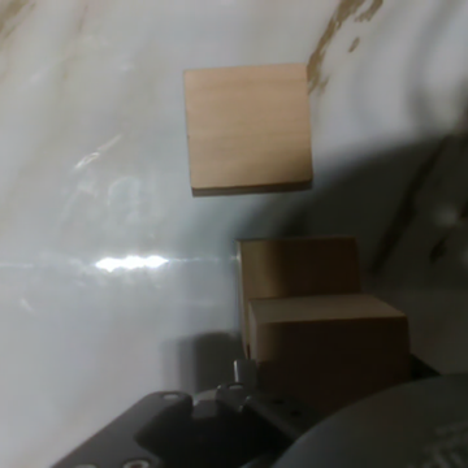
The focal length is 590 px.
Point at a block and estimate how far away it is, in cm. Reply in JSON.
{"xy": [248, 111], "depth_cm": 23.6}
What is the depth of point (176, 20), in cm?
28.3
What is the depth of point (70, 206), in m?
0.280
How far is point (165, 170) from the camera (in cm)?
28.3
